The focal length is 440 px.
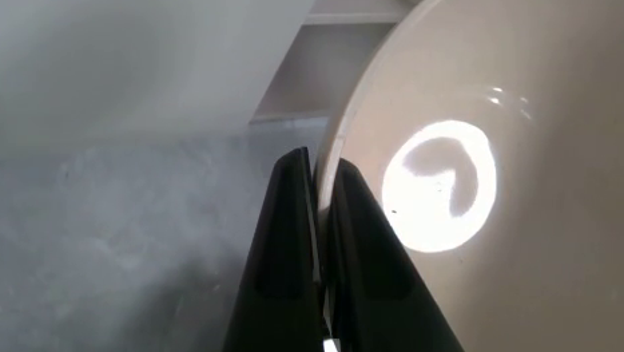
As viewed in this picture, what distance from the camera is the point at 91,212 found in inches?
26.66

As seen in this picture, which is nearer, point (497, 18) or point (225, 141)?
point (497, 18)

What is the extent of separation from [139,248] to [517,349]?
2.130 ft

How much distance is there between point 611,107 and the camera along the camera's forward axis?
149 millimetres

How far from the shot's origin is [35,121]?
0.476 meters

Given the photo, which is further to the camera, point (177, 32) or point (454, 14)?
point (177, 32)

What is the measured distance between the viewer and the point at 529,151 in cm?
16.6

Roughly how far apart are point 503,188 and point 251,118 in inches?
19.79

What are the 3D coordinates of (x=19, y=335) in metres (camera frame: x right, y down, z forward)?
(-0.438, 0.238, 0.611)

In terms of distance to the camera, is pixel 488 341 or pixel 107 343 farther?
pixel 107 343

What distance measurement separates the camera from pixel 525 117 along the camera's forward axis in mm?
161

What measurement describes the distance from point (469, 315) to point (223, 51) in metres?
0.341

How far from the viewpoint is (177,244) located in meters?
0.714

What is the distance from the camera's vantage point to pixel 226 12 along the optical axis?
0.354 m

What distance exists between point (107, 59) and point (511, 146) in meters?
0.349

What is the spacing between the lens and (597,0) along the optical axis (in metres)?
0.125

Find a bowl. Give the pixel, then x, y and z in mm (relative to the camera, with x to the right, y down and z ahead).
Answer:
(552,117), at (85, -21, 159)

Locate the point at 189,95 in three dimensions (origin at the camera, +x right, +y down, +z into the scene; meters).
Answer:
(-0.144, -0.093, 0.501)
